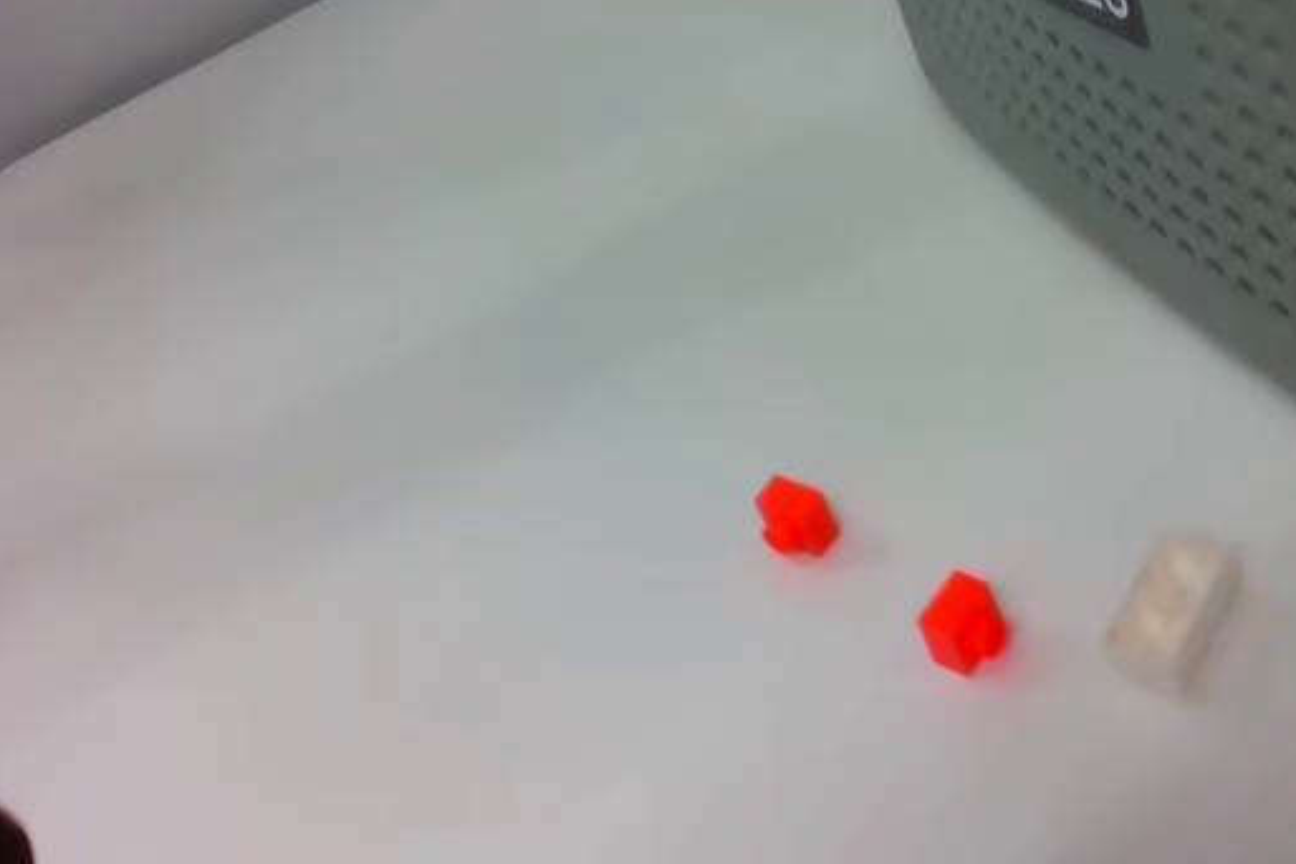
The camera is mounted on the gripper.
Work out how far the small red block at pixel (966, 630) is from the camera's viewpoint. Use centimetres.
about 33.0 cm

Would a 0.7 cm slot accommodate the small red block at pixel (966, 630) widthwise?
no

